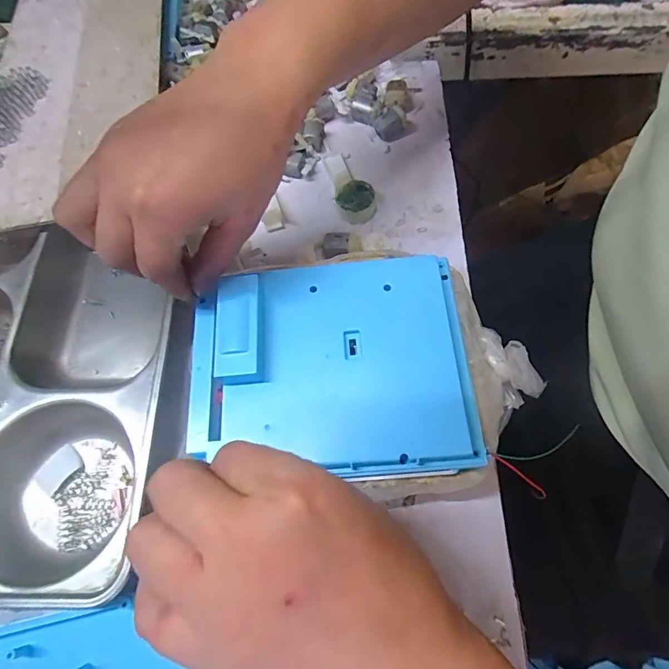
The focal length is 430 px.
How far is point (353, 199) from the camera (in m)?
0.34
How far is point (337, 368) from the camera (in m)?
0.23
